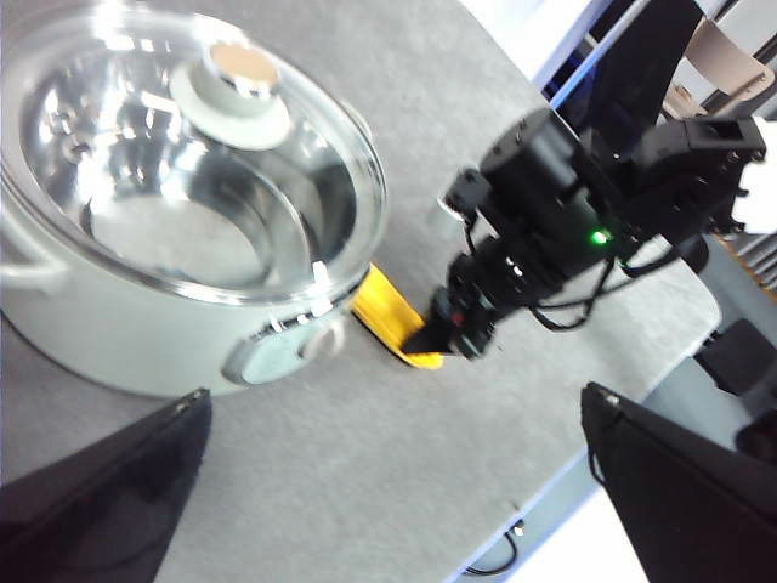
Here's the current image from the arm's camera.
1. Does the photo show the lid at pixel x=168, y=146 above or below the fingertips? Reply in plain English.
In the photo, the lid at pixel x=168, y=146 is above the fingertips.
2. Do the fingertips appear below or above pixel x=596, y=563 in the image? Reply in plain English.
The fingertips appear above pixel x=596, y=563 in the image.
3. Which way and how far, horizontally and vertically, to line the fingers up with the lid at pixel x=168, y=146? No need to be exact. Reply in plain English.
Roughly 18 centimetres to the left and 3 centimetres up.
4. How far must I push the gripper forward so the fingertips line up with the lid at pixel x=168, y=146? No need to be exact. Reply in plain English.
32 centimetres more.
